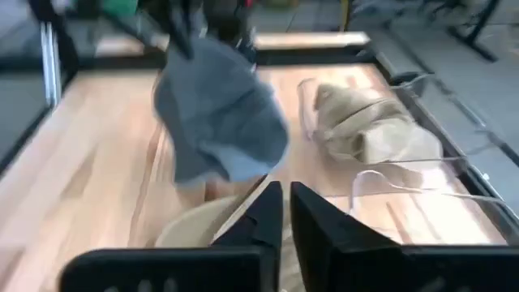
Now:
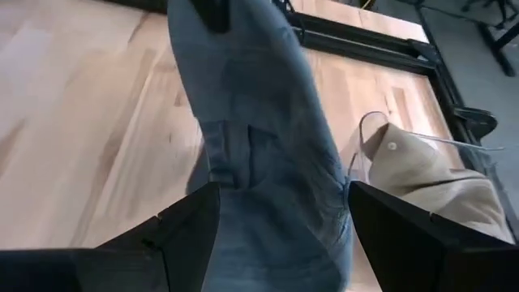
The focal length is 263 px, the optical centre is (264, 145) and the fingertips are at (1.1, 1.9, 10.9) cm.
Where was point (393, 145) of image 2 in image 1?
[326, 94]
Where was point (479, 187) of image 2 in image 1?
[389, 104]
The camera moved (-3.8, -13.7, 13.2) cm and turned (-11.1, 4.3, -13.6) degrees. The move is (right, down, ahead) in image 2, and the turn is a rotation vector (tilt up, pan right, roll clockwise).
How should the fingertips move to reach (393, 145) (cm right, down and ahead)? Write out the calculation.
Same point in image 1: (326, 94)
Lens distortion: small
With the camera's turn undone = (326, 94) rotated by (11.1, -4.3, 13.6) degrees = (325, 55)
Disparity in y = 55 - 145 = -90 px
Pixels from centre = 55 - 145 = -90 px
Depth = (focal length × move down - pixels from centre × move ahead) / disparity = (263 × (-13.7) - (-90) × 13.2) / (-90) = (-3603.1 - (-1188)) / (-90) = -2415.1 / (-90) = 26.8 cm
Right of the camera ≈ 13.3 cm
Down from the camera ≈ 0.0 cm
From the fingertips = (right, down, depth) - fingertips = (13.3, 0.0, 26.8) - (1.1, 1.9, 10.9) = (12.2, -1.9, 15.9) cm
If I closed now, would that point be between the fingertips? no
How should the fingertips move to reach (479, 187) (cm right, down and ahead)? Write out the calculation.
Same point in image 1: (389, 104)
Lens distortion: small
With the camera's turn undone = (389, 104) rotated by (11.1, -4.3, 13.6) degrees = (382, 82)
Disparity in y = 82 - 187 = -105 px
Pixels from centre = 82 - 145 = -63 px
Depth = (focal length × move down - pixels from centre × move ahead) / disparity = (263 × (-13.7) - (-63) × 13.2) / (-105) = (-3603.1 - (-831.6)) / (-105) = -2771.5 / (-105) = 26.4 cm
Right of the camera ≈ 21.9 cm
Down from the camera ≈ 4.3 cm
From the fingertips = (right, down, depth) - fingertips = (21.9, 4.3, 26.4) - (1.1, 1.9, 10.9) = (20.8, 2.4, 15.5) cm
If I closed now, would that point be between the fingertips? no
